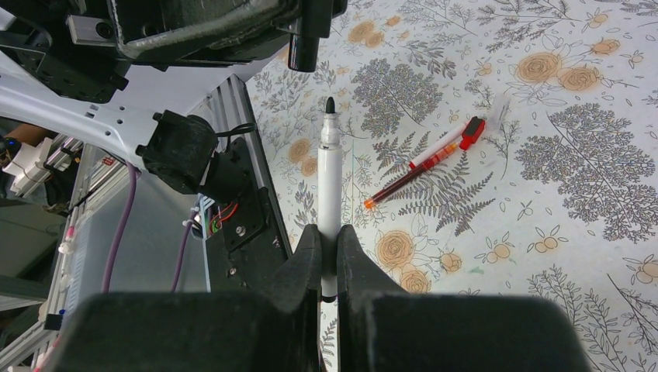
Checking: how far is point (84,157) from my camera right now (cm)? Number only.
97.7
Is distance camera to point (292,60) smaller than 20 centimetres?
Yep
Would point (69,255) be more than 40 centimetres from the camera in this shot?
Yep
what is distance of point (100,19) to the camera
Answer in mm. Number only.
132
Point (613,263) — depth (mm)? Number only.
242
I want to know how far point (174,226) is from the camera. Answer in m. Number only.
0.568
